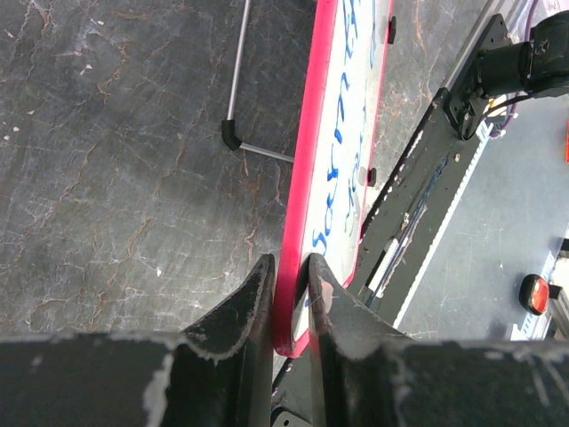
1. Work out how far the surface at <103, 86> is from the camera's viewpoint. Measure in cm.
26.5 centimetres
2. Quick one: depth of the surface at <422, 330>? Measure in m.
0.504 metres
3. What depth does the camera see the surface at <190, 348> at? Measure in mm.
42 millimetres
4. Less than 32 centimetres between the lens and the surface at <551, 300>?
no
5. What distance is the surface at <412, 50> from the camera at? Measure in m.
0.454 metres
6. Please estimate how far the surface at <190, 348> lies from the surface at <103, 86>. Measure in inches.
10.6 inches
